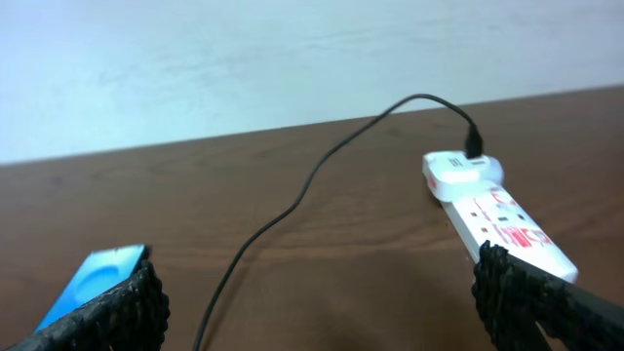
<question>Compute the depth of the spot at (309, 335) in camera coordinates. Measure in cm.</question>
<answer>25.7 cm or so.</answer>
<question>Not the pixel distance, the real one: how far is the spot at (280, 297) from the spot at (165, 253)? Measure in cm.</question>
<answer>Looks like 16.1 cm.</answer>
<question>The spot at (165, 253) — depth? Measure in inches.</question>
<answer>14.4 in, roughly.</answer>
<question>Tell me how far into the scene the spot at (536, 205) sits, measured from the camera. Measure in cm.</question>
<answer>Somewhere near 34.4 cm.</answer>
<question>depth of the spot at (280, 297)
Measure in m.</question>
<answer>0.292 m, roughly.</answer>
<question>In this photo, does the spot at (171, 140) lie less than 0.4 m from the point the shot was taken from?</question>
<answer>No.</answer>
